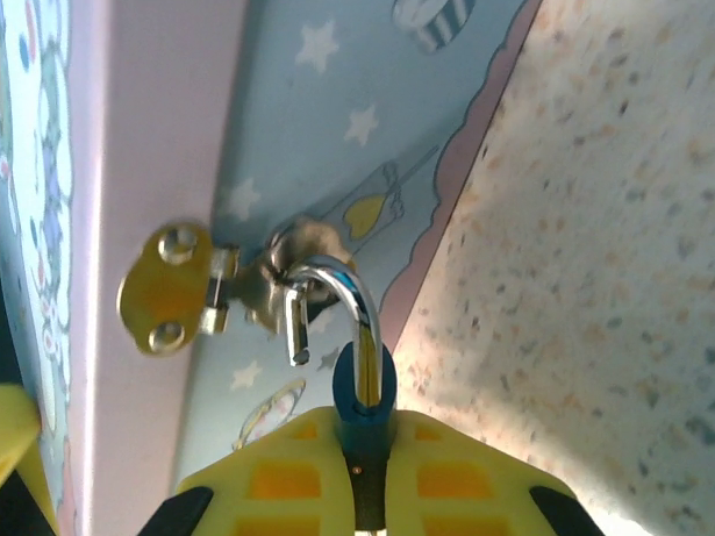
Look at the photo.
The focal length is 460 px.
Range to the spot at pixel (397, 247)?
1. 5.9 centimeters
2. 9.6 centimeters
2
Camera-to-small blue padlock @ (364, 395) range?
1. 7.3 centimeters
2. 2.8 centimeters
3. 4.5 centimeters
1
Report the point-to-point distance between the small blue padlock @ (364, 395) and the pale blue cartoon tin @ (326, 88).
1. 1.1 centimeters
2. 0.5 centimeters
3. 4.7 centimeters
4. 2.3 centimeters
3
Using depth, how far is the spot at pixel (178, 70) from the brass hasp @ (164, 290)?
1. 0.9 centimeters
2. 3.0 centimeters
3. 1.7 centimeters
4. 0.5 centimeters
2
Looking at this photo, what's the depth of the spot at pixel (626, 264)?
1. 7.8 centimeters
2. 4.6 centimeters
1
